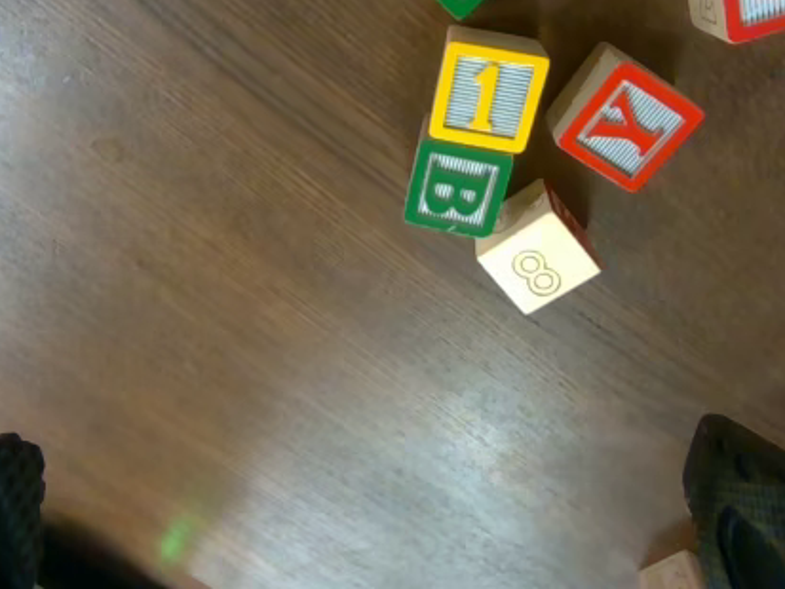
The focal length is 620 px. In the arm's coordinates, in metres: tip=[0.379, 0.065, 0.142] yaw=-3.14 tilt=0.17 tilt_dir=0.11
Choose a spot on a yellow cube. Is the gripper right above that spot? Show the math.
Yellow cube: at (493, 65)
Going straight down, the gripper lands at: (404, 182)
Error right in the image ~ 0.024 m
Error up in the image ~ 0.040 m
Image right, in the arm's axes = (cos(yaw), sin(yaw)) = (cos(-3.14), sin(-3.14)) = (-1.000, -0.002)
Image up, in the arm's axes = (-sin(yaw), cos(yaw)) = (0.002, -1.000)
Move = error right * image right + error up * image up = 0.024 * (-1.000, -0.002) + 0.040 * (0.002, -1.000) = (-0.024, -0.040) m
Target = tip + move = (0.379, 0.065) + (-0.024, -0.040) = (0.355, 0.025) m
Distance to move = sqrt((-0.024)**2 + (-0.040)**2) = 0.047 m
Lined up (within 0.02 m)? 0.047 >= 0.02, so no
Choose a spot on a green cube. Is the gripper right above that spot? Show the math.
Green cube: at (460, 177)
Going straight down, the gripper lands at: (404, 182)
Error right in the image ~ 0.018 m
Error up in the image ~ 0.004 m
Image right, in the arm's axes = (cos(yaw), sin(yaw)) = (cos(-3.14), sin(-3.14)) = (-1.000, -0.002)
Image up, in the arm's axes = (-sin(yaw), cos(yaw)) = (0.002, -1.000)
Move = error right * image right + error up * image up = 0.018 * (-1.000, -0.002) + 0.004 * (0.002, -1.000) = (-0.018, -0.004) m
Target = tip + move = (0.379, 0.065) + (-0.018, -0.004) = (0.361, 0.061) m
Distance to move = sqrt((-0.018)**2 + (-0.004)**2) = 0.018 m
Lined up (within 0.02 m)? 0.018 < 0.02, so yes
